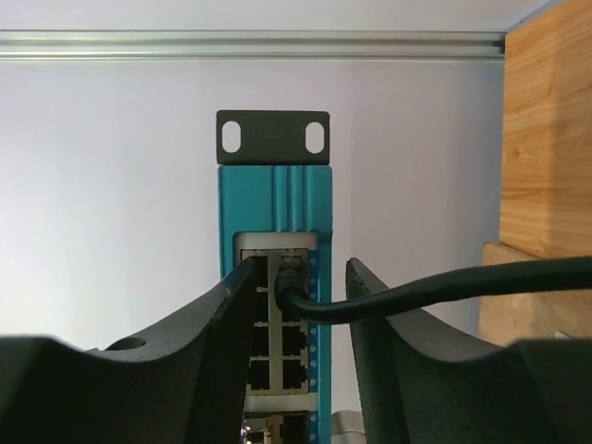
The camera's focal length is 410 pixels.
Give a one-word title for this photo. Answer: Networking
From the camera's point of view, is the black plug at column 291, row 273 more than 300 mm away? (Y/N) Answer: N
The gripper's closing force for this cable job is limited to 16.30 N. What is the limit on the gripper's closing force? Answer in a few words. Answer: 16.30 N
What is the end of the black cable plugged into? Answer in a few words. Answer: A port on the teal device
depth of the metal mounting ear at column 272, row 137
[millimetres] Tell me briefly. Answer: Around 152 mm.
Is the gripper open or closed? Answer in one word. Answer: Open
Compute the norm of the vector from pixel column 25, row 331 to the metal mounting ear at column 272, row 137. [millimetres] Tell me briefly. Answer: Around 619 mm.
Does pixel column 586, row 183 appear closer to the camera than pixel column 410, row 170 in this picture? (Y/N) Answer: Y
